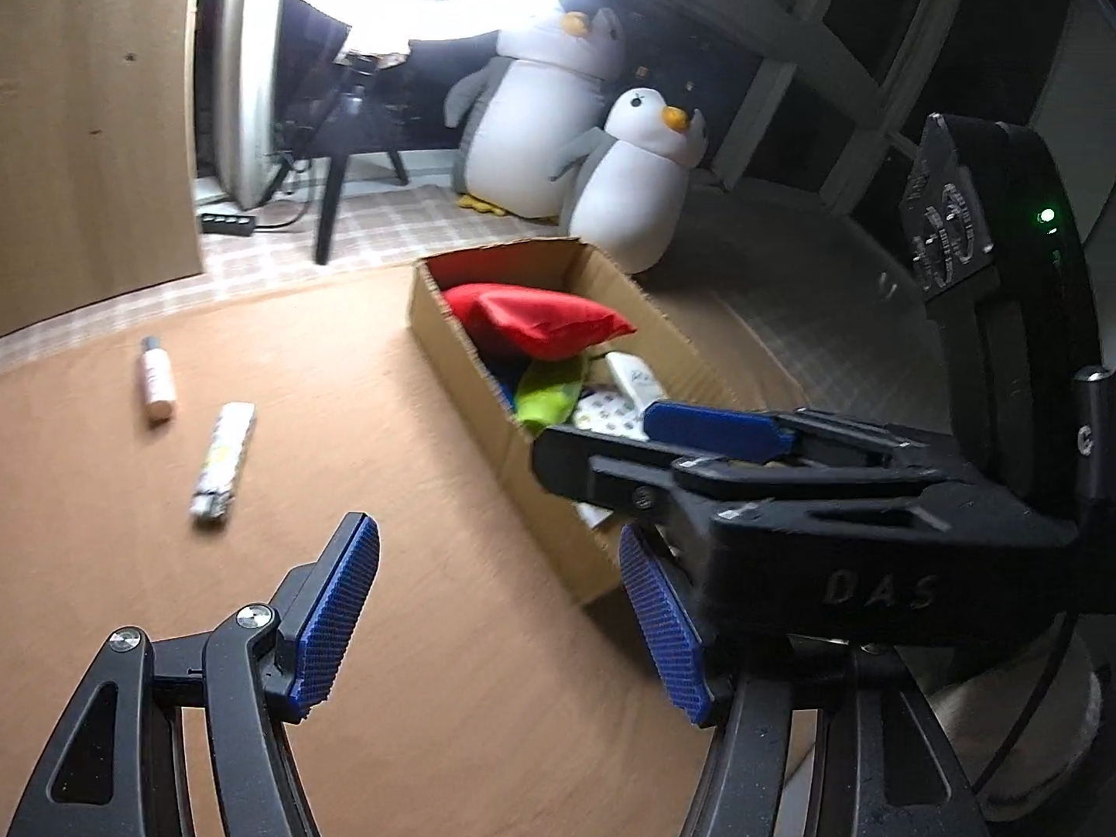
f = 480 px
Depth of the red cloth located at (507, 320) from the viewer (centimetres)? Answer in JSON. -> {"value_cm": 28.1}
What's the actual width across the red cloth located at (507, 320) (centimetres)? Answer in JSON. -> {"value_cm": 4.5}
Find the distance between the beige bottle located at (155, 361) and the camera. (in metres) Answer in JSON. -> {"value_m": 0.275}
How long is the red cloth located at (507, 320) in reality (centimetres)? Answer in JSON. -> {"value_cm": 11.8}
